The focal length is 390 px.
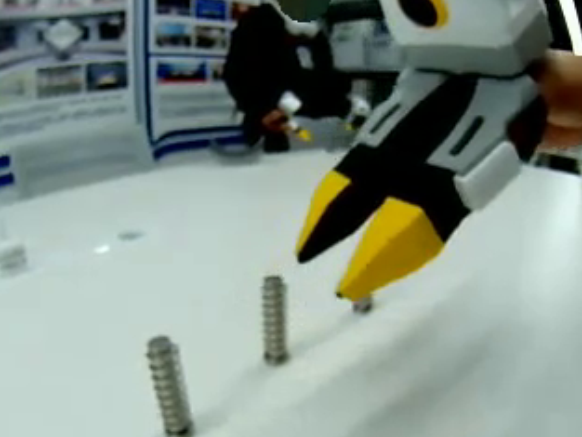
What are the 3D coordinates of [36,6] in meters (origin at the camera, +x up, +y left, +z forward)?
(1.196, 1.325, 1.564)

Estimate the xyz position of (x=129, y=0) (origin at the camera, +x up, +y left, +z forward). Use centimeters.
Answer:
(132.6, 93.1, 195.0)

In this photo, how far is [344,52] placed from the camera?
2938mm

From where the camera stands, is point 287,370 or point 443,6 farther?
point 287,370

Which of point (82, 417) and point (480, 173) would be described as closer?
point (480, 173)

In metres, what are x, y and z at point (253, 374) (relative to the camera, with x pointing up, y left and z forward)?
(-0.096, 0.023, 0.230)

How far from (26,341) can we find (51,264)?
182mm

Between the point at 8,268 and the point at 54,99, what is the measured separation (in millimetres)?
1844

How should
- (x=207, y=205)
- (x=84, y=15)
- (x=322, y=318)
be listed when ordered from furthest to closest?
(x=84, y=15) → (x=207, y=205) → (x=322, y=318)

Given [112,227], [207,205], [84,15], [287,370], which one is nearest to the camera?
[287,370]

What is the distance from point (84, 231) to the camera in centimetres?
53.7

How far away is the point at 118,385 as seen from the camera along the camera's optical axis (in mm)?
212

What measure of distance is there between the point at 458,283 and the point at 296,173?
64.9 centimetres

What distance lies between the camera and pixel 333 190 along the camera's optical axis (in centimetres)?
19.7

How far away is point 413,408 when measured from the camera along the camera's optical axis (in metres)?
0.196

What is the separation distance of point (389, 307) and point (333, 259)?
0.114 m

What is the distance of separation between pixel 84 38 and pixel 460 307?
226.6 centimetres

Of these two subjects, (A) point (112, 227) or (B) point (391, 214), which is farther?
(A) point (112, 227)

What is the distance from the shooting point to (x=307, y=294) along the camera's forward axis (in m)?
0.337

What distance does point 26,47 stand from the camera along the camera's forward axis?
5.232 feet

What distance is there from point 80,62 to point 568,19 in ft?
14.101

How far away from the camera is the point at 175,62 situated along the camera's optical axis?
7.446 ft

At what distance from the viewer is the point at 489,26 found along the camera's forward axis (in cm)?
14.2
